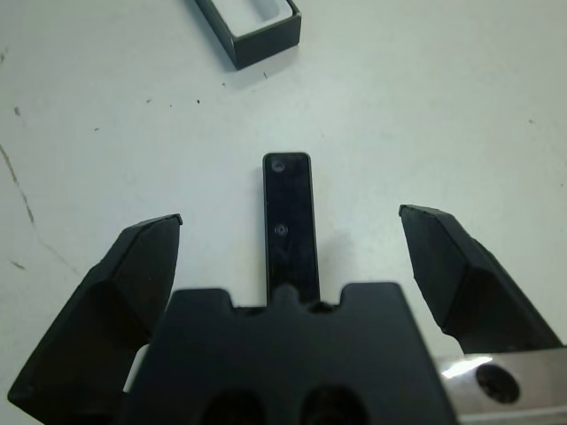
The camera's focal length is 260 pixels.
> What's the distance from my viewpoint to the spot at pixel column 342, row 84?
179 millimeters
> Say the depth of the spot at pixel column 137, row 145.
161 millimeters
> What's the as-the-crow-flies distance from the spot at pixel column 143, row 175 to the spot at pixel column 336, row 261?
126 millimeters
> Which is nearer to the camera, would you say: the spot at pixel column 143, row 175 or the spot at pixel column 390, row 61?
the spot at pixel column 143, row 175
